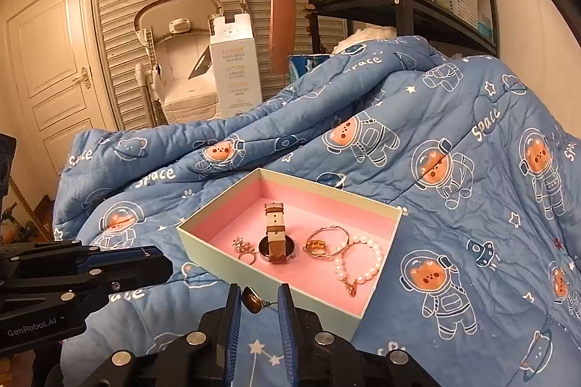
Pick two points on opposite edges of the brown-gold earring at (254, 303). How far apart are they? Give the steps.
Actual size ≈ 1.3 cm
Endpoints: (241, 293), (262, 309)
Size in the image = √((262 - 241)² + (309 - 293)²) = 26 px
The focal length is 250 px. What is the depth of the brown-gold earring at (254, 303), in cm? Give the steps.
Depth = focal length · actual size / size in the image = 250 · 1.3 / 26 = 12.5 cm
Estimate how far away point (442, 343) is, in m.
0.161
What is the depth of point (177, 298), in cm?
23.8
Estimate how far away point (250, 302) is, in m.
0.117
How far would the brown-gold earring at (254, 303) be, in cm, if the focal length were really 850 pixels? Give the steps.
Depth = focal length · actual size / size in the image = 850 · 1.3 / 26 = 42.5 cm
